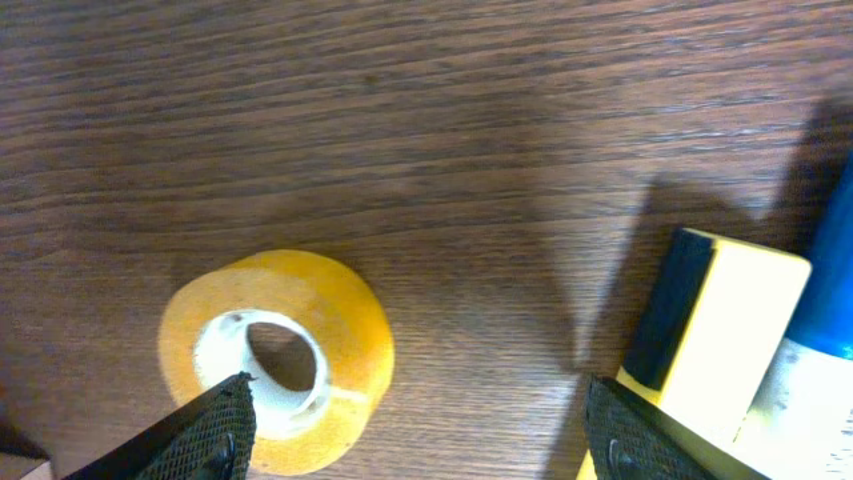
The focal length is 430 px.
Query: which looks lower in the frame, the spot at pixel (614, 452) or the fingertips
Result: the spot at pixel (614, 452)
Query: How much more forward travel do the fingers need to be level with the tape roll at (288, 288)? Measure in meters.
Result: 0.013 meters
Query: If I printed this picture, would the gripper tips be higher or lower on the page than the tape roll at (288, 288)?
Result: lower
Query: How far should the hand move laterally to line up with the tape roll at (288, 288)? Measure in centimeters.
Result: 3.0 centimeters to the left
